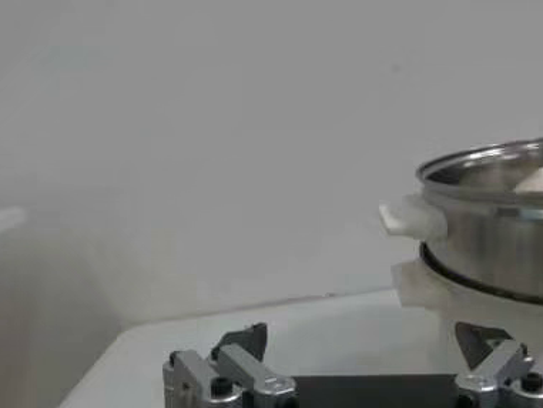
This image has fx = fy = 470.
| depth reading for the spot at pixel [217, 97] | 66.9 cm |
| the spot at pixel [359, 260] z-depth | 69.9 cm |
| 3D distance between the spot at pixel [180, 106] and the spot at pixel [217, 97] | 5.3 cm |
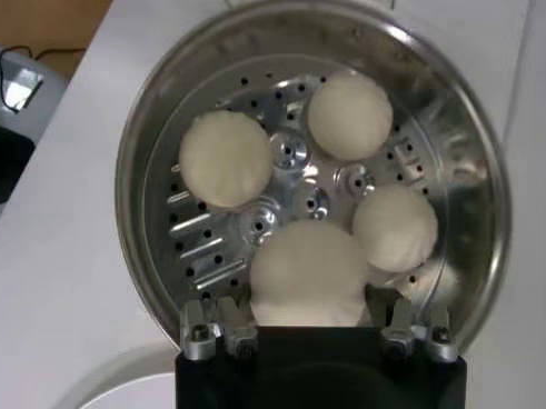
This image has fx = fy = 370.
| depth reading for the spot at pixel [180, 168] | 28.7 cm |
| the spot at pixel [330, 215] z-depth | 31.7 cm |
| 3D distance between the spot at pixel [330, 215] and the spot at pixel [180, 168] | 13.1 cm |
